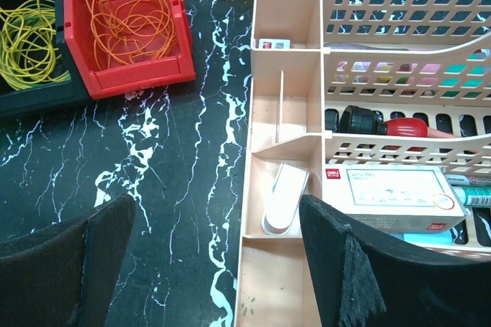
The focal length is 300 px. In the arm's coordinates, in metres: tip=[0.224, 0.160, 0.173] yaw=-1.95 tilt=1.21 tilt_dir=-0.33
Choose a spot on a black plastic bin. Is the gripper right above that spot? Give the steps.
Black plastic bin: pixel (1, 101)
Going straight down, the gripper lands at: (240, 236)
Offset right in the image ~ -0.258 m
Offset up in the image ~ 0.144 m
Image right, in the arm's axes = (cos(yaw), sin(yaw)) = (cos(-1.95), sin(-1.95)) = (-0.370, -0.929)
Image up, in the arm's axes = (-sin(yaw), cos(yaw)) = (0.929, -0.370)
Move = offset right * image right + offset up * image up = -0.258 * (-0.370, -0.929) + 0.144 * (0.929, -0.370) = (0.229, 0.186) m
Target = tip + move = (0.224, 0.160) + (0.229, 0.186) = (0.453, 0.346) m
Distance to move = sqrt(0.229**2 + 0.186**2) = 0.295 m
Lined up (within 0.02 m)? 0.295 >= 0.02, so no
